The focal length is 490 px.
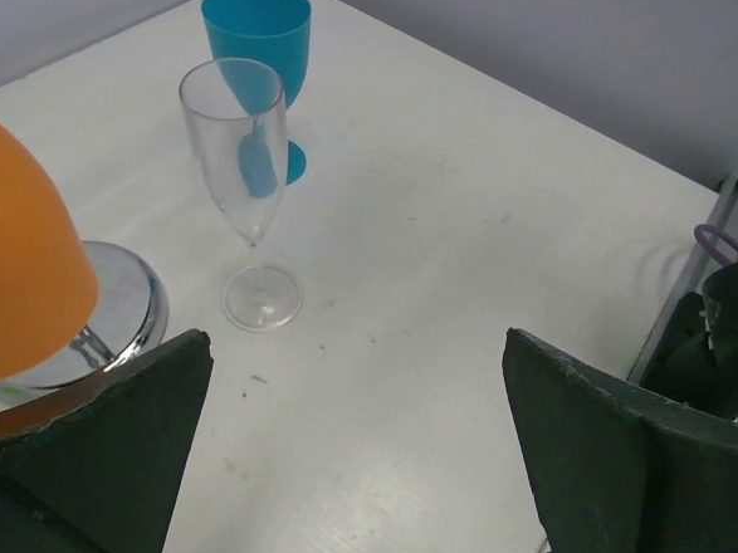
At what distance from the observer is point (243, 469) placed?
345mm

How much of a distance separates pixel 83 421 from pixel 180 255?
1.252 feet

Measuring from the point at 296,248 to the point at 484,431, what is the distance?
22.7cm

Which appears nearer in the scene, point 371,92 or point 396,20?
point 371,92

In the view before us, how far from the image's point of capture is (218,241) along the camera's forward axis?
452 millimetres

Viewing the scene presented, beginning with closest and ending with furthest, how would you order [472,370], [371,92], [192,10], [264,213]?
[264,213]
[472,370]
[371,92]
[192,10]

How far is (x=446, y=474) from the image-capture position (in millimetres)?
356

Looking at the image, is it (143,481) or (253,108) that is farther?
(253,108)

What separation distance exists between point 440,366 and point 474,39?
1.587ft

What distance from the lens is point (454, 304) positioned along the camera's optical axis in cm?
43.8

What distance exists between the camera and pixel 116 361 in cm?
36.5

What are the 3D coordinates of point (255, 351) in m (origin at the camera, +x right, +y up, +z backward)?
(-0.091, -0.060, -0.395)

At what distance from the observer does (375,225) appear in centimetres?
48.1

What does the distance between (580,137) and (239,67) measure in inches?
17.82

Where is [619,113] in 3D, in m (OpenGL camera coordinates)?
(0.311, 0.202, -0.617)

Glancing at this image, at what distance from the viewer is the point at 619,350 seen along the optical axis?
42.9 cm

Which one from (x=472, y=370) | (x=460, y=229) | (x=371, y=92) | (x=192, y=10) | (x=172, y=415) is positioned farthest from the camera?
(x=192, y=10)

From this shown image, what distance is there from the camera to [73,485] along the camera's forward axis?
0.255 feet

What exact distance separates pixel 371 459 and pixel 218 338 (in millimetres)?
155

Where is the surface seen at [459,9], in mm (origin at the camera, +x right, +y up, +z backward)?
(120, 356, -658)

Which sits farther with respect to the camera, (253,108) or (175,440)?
(253,108)

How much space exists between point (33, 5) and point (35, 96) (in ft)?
0.365

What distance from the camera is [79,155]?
0.497 meters
